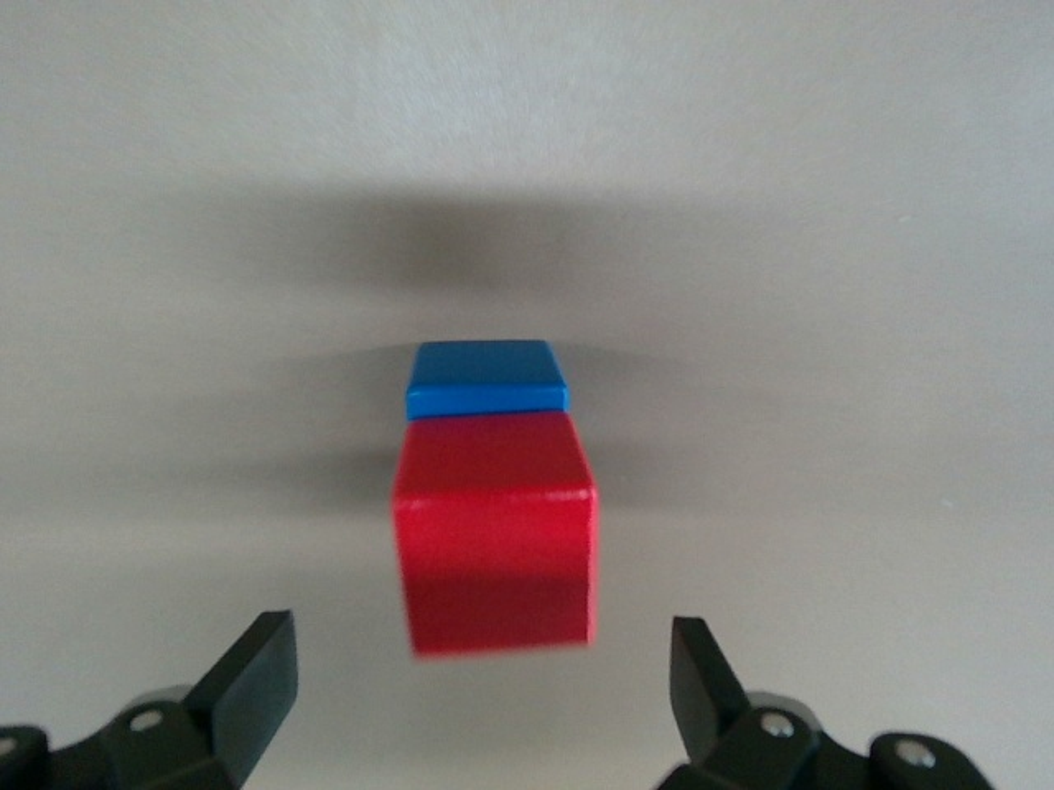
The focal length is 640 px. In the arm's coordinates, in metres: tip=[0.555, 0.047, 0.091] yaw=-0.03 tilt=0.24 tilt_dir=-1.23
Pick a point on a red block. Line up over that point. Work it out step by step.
Red block: at (496, 489)
Going straight down, the gripper lands at: (489, 629)
Error right in the picture ≈ 0.003 m
Error up in the picture ≈ 0.040 m
Picture right, in the arm's axes = (cos(yaw), sin(yaw)) = (cos(-0.03), sin(-0.03)) = (1.000, -0.030)
Picture up, in the arm's axes = (-sin(yaw), cos(yaw)) = (0.030, 1.000)
Move = error right × picture right + error up × picture up = 0.003 × (1.000, -0.030) + 0.040 × (0.030, 1.000) = (0.004, 0.040) m
Goal = tip + move = (0.555, 0.047) + (0.004, 0.040) = (0.559, 0.087) m
Length of the move = √(0.004² + 0.040²) = 0.040 m
Lined up already (within 0.02 m)? 0.040 ≥ 0.02, so no
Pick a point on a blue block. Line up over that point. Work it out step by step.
Blue block: at (463, 377)
Going straight down, the gripper lands at: (489, 629)
Error right in the picture ≈ -0.005 m
Error up in the picture ≈ 0.051 m
Picture right, in the arm's axes = (cos(yaw), sin(yaw)) = (cos(-0.03), sin(-0.03)) = (1.000, -0.030)
Picture up, in the arm's axes = (-sin(yaw), cos(yaw)) = (0.030, 1.000)
Move = error right × picture right + error up × picture up = -0.005 × (1.000, -0.030) + 0.051 × (0.030, 1.000) = (-0.003, 0.051) m
Goal = tip + move = (0.555, 0.047) + (-0.003, 0.051) = (0.552, 0.098) m
Length of the move = √((-0.003)² + 0.051²) = 0.051 m
Lined up already (within 0.02 m)? 0.051 ≥ 0.02, so no
